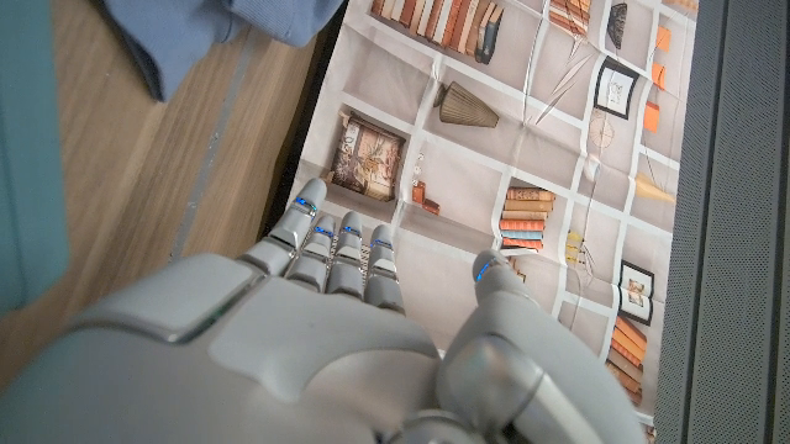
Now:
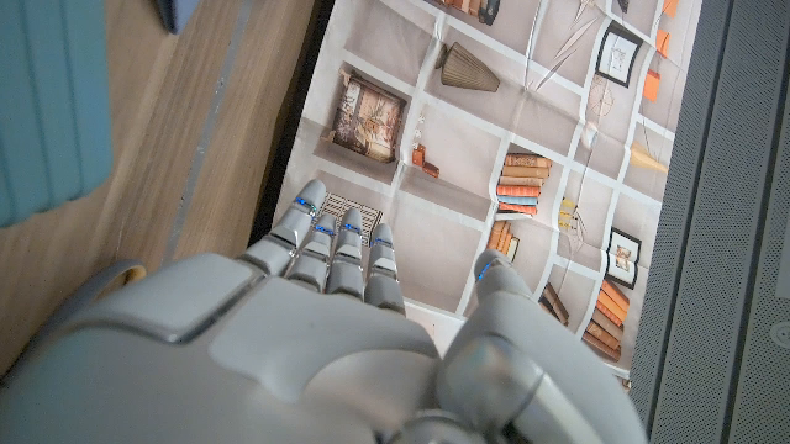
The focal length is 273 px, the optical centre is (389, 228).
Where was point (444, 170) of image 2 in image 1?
[445, 207]
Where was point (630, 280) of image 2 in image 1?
[645, 316]
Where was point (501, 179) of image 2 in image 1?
[504, 214]
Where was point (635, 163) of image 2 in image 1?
[641, 194]
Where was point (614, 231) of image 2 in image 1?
[624, 264]
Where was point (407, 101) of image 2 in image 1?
[407, 139]
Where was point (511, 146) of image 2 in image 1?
[513, 180]
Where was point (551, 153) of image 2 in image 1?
[554, 186]
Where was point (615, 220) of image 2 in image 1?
[624, 252]
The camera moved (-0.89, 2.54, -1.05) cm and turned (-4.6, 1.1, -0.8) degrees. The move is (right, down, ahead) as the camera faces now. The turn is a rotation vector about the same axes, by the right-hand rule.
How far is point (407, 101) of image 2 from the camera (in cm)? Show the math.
In image 1: (407, 139)
Lens distortion: small, but non-square pixels can throw off triangulation
Depth ~ 52.3 cm
